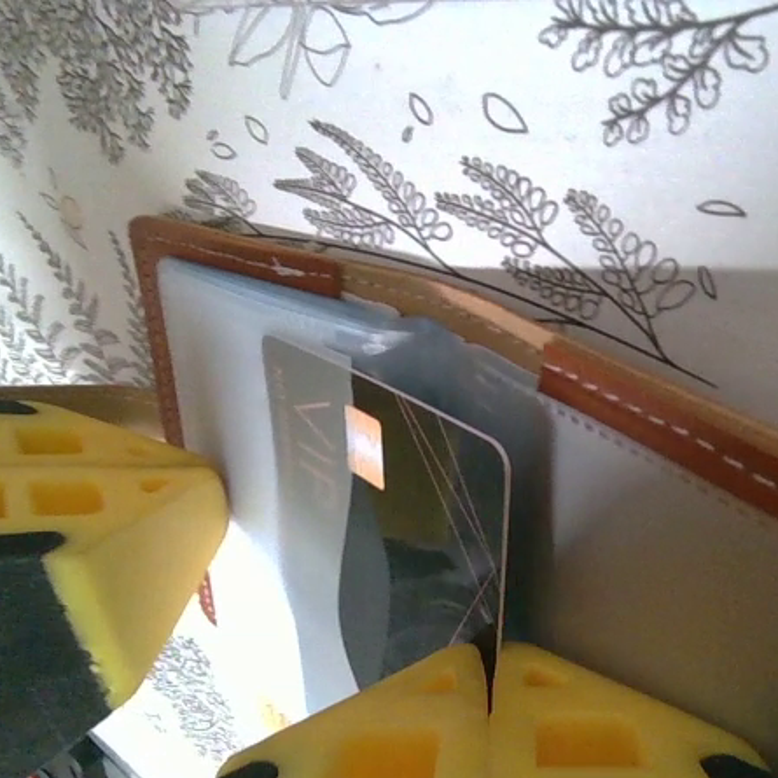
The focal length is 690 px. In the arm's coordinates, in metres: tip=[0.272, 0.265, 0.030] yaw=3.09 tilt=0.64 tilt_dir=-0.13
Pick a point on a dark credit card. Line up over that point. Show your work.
Dark credit card: at (422, 525)
Going straight down, the gripper lands at: (521, 644)
Offset right in the image ≈ -0.015 m
Offset up in the image ≈ 0.016 m
Image right, in the arm's axes = (cos(yaw), sin(yaw)) = (cos(3.09), sin(3.09)) = (-0.999, 0.052)
Image up, in the arm's axes = (-sin(yaw), cos(yaw)) = (-0.052, -0.999)
Move = offset right × image right + offset up × image up = -0.015 × (-0.999, 0.052) + 0.016 × (-0.052, -0.999) = (0.014, -0.017) m
New position = tip + move = (0.272, 0.265) + (0.014, -0.017) = (0.286, 0.248) m
Length of the move = √(0.014² + (-0.017)²) = 0.022 m
Lined up to begin with (within 0.02 m)? 0.022 ≥ 0.02, so no
